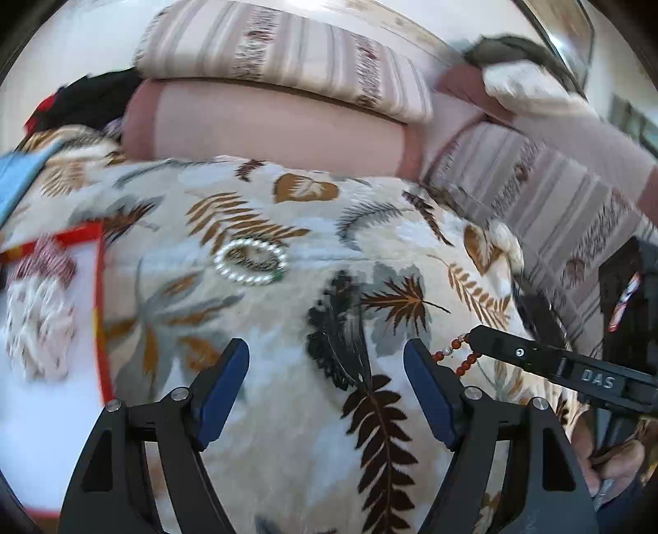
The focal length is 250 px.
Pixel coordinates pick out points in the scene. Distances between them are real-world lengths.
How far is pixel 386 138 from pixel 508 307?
1.649 feet

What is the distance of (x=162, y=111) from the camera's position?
361mm

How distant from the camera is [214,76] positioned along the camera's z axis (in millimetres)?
355

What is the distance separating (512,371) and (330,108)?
2.021 ft

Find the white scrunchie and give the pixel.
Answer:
[37, 325]

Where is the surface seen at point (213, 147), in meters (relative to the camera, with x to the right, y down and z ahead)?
(-0.245, -0.274, 0.452)

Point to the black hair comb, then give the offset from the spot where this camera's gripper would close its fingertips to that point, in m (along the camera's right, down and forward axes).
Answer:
[335,329], offset (0.008, 0.016, 0.106)

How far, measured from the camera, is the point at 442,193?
63.5cm

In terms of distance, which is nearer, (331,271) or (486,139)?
(331,271)

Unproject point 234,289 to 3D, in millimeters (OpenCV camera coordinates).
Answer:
(-90, 14, 232)

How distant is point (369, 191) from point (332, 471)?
1.665ft

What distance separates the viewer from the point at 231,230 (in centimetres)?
29.2

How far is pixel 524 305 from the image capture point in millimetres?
369

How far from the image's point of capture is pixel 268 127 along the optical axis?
0.473 metres

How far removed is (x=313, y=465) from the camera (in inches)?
5.34

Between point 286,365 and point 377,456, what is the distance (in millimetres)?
104

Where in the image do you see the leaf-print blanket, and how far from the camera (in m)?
[288,431], 0.151 m

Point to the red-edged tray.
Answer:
(96, 312)

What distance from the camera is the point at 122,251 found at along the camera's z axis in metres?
0.206

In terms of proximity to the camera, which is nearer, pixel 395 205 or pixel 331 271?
pixel 331 271

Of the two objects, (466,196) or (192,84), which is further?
(466,196)
